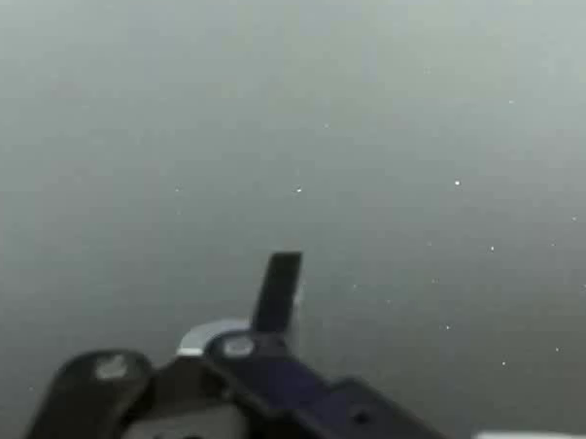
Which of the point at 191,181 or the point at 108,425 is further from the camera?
the point at 191,181

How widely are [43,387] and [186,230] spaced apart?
0.154m

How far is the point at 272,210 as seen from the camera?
53.9cm

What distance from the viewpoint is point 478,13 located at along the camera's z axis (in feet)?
1.749

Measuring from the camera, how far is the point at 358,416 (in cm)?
9.2

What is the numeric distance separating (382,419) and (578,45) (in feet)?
1.713

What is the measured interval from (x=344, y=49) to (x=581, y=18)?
190 millimetres

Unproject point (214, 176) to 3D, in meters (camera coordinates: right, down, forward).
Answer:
(-0.057, -0.032, 0.533)

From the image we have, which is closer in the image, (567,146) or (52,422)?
(52,422)

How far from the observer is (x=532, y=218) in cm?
55.0

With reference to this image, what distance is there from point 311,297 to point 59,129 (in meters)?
0.219

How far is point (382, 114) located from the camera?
1.758ft

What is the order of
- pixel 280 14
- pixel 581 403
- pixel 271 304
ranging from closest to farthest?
pixel 271 304
pixel 280 14
pixel 581 403

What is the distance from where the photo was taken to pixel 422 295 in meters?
0.553

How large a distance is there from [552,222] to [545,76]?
116 mm

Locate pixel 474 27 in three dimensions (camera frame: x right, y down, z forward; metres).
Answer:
(0.140, -0.148, 0.534)

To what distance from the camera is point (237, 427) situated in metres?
0.116

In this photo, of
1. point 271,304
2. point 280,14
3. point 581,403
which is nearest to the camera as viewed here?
point 271,304

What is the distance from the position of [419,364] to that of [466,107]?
206 mm

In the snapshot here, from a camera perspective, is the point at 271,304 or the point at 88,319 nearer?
the point at 271,304

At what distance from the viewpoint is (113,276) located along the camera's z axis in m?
0.537

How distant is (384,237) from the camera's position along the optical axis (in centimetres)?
54.6

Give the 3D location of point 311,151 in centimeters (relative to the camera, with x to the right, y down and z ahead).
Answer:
(1.4, -5.1, 53.5)
